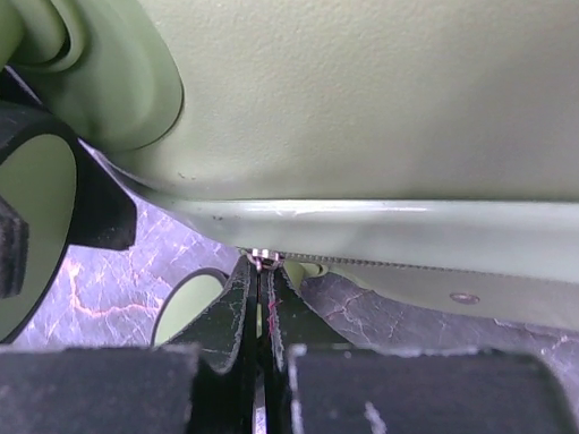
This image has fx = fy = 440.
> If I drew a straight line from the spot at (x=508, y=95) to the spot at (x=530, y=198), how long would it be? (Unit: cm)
2.4
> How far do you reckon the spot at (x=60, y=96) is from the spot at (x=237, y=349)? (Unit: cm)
7.8
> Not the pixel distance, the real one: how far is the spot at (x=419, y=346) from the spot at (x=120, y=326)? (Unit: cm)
18.2
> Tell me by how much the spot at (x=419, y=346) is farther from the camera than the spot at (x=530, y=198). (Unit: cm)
12.6
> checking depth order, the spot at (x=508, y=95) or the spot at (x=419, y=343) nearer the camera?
spot at (x=508, y=95)
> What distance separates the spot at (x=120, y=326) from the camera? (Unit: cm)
27.9
